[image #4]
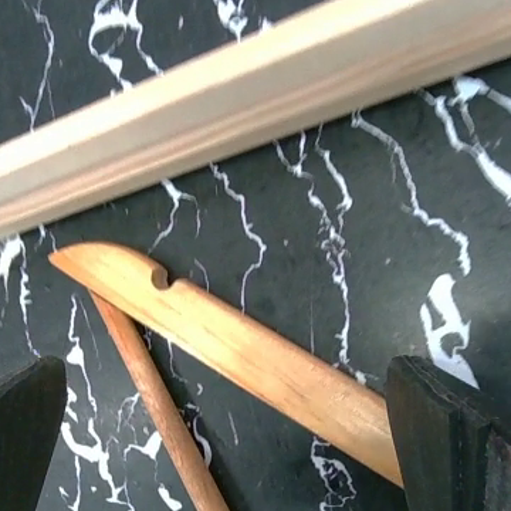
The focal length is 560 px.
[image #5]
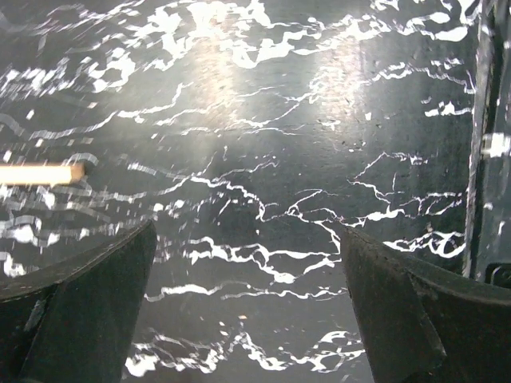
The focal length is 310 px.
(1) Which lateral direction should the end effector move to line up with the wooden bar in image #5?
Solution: Left
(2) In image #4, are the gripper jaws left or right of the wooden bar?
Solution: Left
